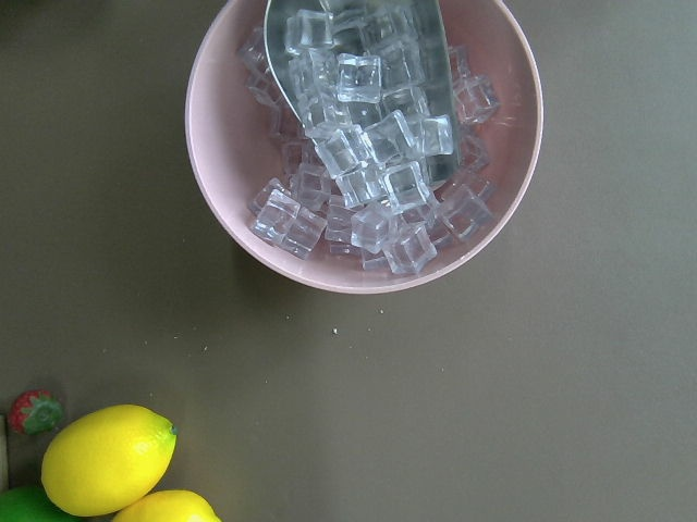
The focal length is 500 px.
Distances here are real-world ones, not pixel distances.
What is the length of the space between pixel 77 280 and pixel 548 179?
36.3 cm

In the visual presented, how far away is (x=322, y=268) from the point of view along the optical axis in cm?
31.9

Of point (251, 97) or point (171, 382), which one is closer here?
point (251, 97)

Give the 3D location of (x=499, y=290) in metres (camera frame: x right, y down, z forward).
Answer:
(0.111, 0.023, 0.374)

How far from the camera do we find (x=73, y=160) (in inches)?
15.22

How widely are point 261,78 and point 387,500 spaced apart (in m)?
0.313

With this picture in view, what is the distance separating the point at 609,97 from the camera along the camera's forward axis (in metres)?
0.374

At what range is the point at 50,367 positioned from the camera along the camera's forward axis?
1.260ft

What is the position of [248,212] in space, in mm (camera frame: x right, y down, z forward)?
(-65, -30, 324)

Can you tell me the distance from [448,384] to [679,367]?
0.170 m

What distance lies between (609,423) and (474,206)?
0.676ft

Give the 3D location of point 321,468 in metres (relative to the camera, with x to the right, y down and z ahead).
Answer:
(-0.021, 0.156, 0.377)

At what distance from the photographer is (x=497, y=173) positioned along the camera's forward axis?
31.8 cm

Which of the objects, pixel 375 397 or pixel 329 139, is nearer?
pixel 329 139

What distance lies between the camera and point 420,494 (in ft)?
1.227

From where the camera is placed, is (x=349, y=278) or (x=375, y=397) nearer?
(x=349, y=278)

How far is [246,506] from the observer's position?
37.8 cm

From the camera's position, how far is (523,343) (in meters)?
0.373

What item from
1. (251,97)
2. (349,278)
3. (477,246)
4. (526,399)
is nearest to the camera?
(477,246)

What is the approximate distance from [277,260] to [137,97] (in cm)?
19.7

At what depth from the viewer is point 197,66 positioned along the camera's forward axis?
0.285 meters

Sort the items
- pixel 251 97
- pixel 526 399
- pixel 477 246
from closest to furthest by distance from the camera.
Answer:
1. pixel 477 246
2. pixel 251 97
3. pixel 526 399

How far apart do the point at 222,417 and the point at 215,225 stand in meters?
0.145
